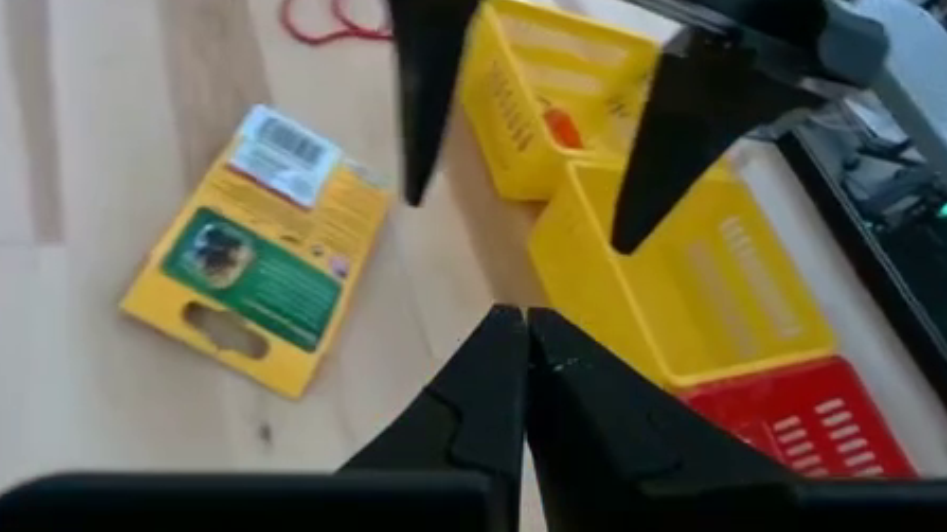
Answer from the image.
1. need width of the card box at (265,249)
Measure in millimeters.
That'd be about 72 mm.
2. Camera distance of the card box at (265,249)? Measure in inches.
It's roughly 10.2 in from the lens.
